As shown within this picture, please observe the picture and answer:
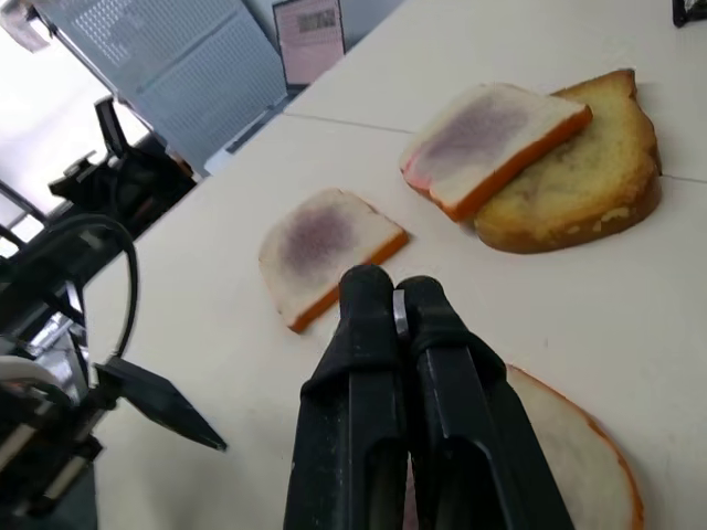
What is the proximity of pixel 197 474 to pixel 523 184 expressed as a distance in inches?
10.77

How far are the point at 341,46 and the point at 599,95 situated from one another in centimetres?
77.6

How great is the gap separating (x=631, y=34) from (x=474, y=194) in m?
0.219

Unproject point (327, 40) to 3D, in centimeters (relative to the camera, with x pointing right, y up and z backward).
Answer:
(-4.5, 51.0, -98.2)

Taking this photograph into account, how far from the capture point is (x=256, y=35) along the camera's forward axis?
1443mm

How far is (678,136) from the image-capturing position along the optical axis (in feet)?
0.836

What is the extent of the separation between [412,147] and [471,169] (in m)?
0.097

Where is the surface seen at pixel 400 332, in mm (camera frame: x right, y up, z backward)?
(9, -12, -77)

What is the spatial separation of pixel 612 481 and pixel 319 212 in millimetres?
293

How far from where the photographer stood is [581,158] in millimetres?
258

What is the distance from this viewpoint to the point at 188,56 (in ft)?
4.524

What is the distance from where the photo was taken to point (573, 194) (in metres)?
0.244

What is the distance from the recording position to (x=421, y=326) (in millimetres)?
76

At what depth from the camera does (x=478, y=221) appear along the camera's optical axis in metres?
0.272

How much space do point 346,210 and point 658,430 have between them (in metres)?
0.260

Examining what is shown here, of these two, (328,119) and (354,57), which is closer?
(328,119)

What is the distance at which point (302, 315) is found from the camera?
31.1 cm

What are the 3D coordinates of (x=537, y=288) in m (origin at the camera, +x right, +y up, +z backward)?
(0.104, -0.013, -0.238)

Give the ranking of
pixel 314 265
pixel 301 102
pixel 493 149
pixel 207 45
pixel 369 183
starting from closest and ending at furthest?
pixel 493 149
pixel 314 265
pixel 369 183
pixel 301 102
pixel 207 45

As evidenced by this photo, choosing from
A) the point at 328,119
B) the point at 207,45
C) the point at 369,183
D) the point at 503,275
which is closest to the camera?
the point at 503,275

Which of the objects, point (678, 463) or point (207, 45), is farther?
point (207, 45)

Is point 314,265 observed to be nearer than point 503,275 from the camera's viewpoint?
No

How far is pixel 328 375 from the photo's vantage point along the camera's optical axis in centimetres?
6.6
